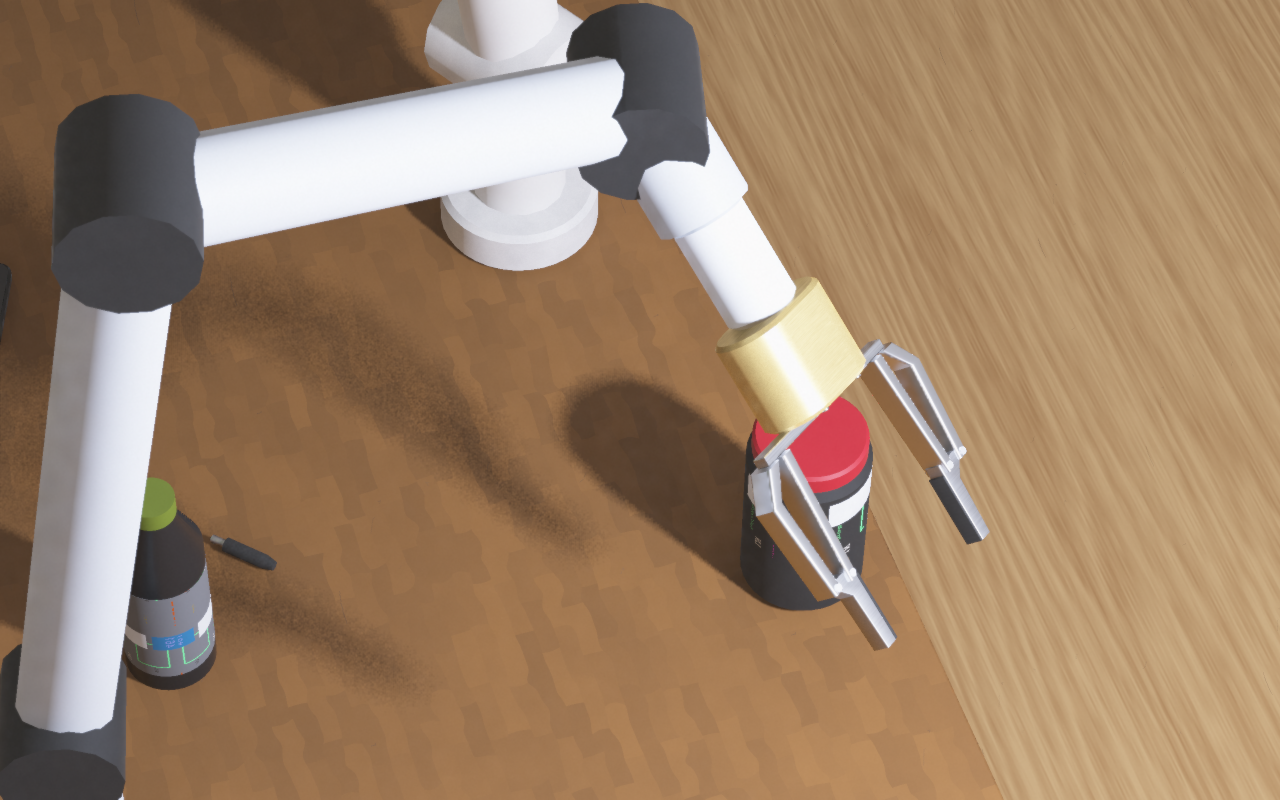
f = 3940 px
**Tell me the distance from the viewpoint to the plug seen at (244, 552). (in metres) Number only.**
2.50

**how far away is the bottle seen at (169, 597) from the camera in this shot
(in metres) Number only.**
2.37

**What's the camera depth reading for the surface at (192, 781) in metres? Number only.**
2.40

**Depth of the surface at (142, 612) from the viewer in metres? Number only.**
2.38

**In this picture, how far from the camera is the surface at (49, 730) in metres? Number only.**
2.17

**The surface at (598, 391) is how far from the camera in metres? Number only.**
2.60

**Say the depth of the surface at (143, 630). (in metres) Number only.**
2.40

